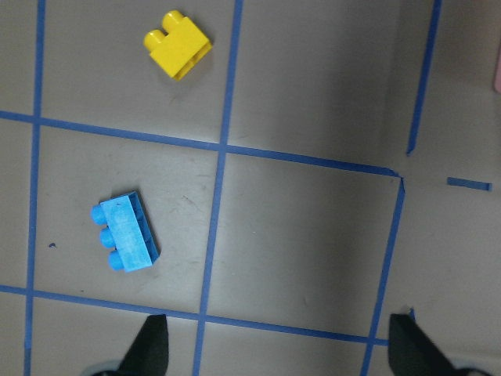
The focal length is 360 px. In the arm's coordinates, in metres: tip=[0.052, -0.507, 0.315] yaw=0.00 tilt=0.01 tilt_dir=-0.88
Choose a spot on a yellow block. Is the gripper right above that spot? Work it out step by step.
Yellow block: at (176, 51)
Going straight down, the gripper lands at: (262, 203)
Gap right in the picture: about -0.097 m
Gap up in the picture: about 0.186 m
Picture right, in the arm's axes = (cos(yaw), sin(yaw)) = (cos(0.00), sin(0.00)) = (1.000, 0.000)
Picture up, in the arm's axes = (-sin(yaw), cos(yaw)) = (0.000, 1.000)
Move = gap right * picture right + gap up * picture up = -0.097 * (1.000, 0.000) + 0.186 * (0.000, 1.000) = (-0.097, 0.186) m
Goal = tip + move = (0.052, -0.507) + (-0.097, 0.186) = (-0.045, -0.321) m
Length of the move = sqrt((-0.097)^2 + 0.186^2) = 0.210 m
Lined up (within 0.02 m)? 0.210 >= 0.02, so no
